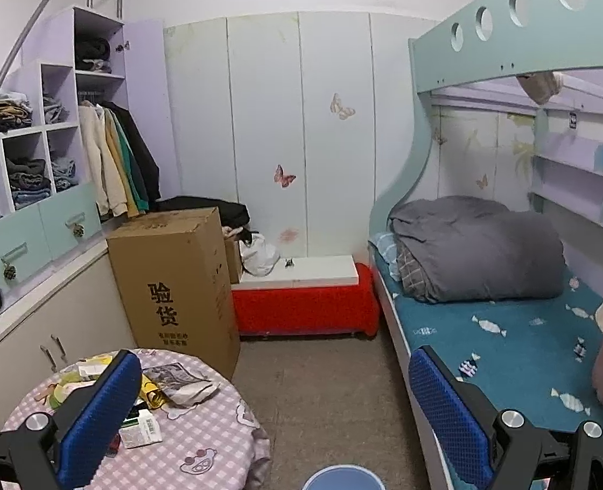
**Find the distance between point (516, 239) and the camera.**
1295 millimetres

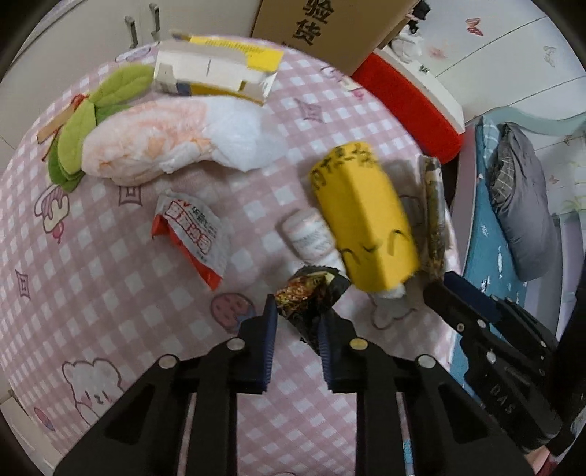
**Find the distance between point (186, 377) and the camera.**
63 millimetres

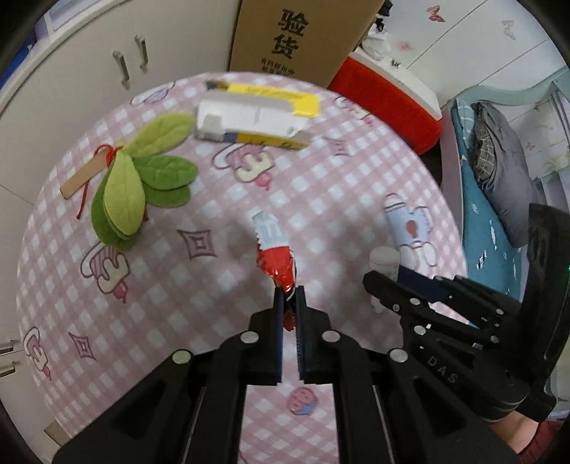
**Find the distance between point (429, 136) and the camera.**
1045 millimetres

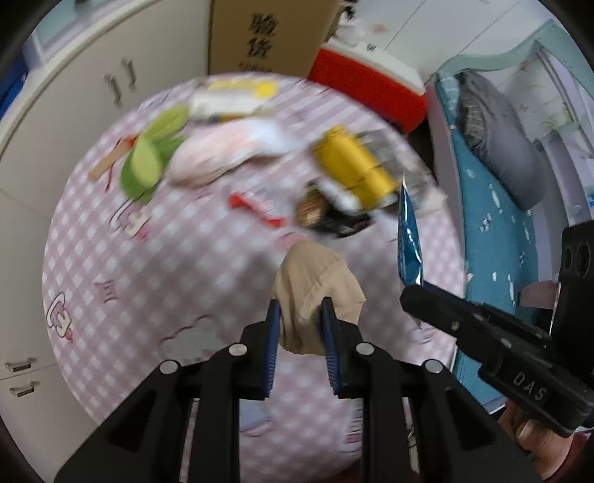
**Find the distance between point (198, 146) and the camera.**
165 millimetres

